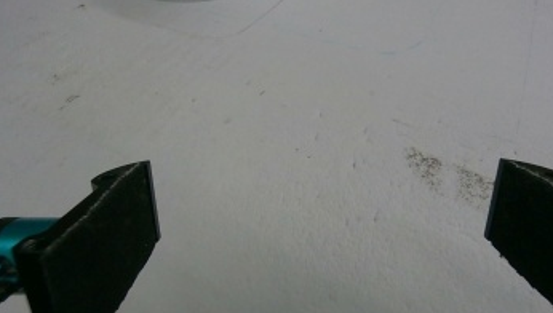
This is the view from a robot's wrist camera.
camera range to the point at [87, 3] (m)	0.33
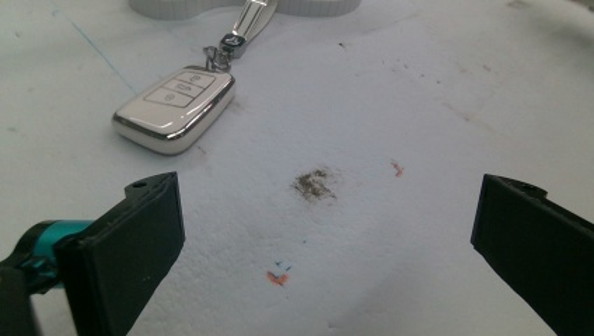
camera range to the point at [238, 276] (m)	0.13
